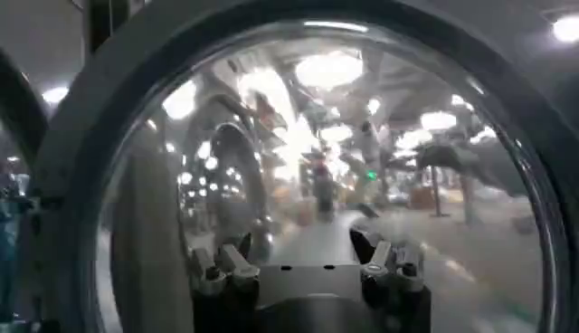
Figure out the depth difference between the spot at (89,22) and the closer spot at (41,72)
a. 2.8 inches
b. 1.4 inches
c. 0.7 inches
Answer:
a.
Say the depth of the spot at (42,69).
a. 7.2 inches
b. 12.4 inches
Answer:
b.
From the viewpoint of this shot, is the spot at (42,44) under 7 inches away?
a. Yes
b. No
Answer:
b.
Depth to the spot at (42,118), please.
a. 12.2 inches
b. 7.8 inches
c. 5.1 inches
d. 3.3 inches
Answer:
a.
